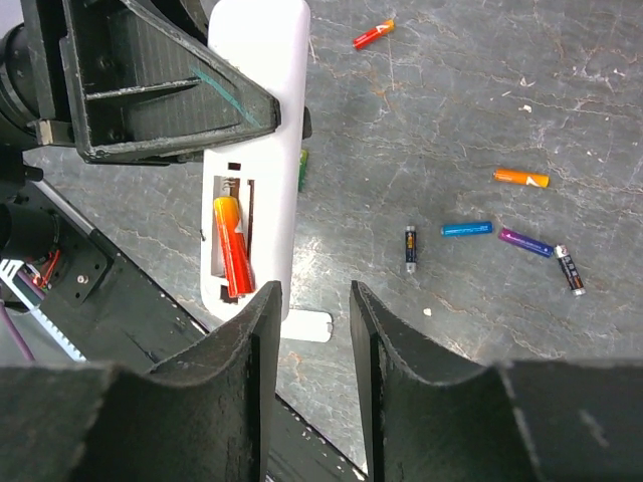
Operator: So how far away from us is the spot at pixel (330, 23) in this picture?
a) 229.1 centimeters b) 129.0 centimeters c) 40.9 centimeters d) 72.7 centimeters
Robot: c) 40.9 centimeters
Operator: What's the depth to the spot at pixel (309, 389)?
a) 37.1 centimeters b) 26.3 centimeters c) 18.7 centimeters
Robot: a) 37.1 centimeters
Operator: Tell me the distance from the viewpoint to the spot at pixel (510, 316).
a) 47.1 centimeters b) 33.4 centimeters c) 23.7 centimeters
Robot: b) 33.4 centimeters
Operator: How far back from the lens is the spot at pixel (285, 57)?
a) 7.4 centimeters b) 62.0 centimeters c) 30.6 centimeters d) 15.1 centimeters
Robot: d) 15.1 centimeters
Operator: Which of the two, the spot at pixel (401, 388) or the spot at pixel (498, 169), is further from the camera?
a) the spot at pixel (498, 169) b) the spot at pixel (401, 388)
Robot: a) the spot at pixel (498, 169)
